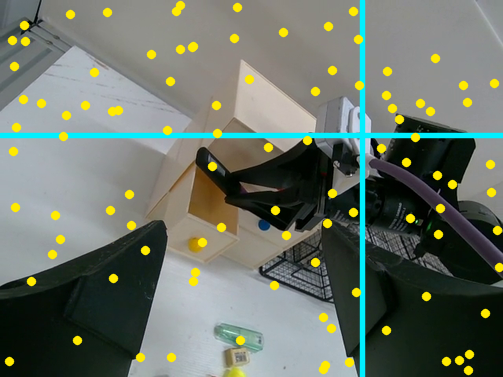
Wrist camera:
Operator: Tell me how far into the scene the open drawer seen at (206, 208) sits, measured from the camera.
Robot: Depth: 46.0cm.
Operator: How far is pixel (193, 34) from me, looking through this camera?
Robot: Roughly 62.3cm from the viewpoint.
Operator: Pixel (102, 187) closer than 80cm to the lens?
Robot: Yes
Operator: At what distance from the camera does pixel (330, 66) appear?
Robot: Depth: 66.6cm.
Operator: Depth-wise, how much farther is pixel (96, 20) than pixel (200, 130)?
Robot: Close to 15.1cm.
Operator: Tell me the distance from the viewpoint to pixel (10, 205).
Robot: I'd say 37.2cm.
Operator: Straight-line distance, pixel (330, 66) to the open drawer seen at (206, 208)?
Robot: Just about 43.3cm.
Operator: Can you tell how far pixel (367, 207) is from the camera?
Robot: Around 30.0cm.
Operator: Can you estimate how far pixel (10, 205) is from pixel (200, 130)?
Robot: Around 25.8cm.
